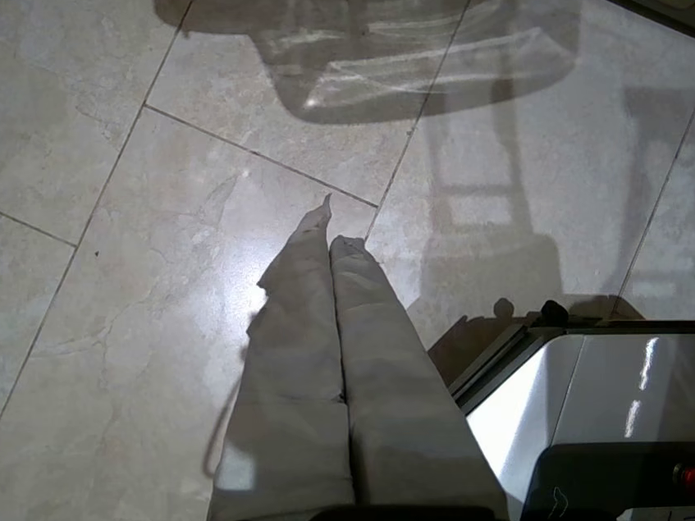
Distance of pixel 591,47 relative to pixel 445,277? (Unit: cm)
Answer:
Looks like 37.0 cm.
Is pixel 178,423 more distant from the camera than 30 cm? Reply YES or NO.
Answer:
YES
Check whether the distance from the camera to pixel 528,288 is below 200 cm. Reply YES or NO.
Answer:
YES
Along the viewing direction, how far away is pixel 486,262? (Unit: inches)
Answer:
Somewhere near 28.8 in.
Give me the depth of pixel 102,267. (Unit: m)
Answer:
It's about 0.663 m away.
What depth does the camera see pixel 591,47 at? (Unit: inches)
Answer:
That's 30.4 in.
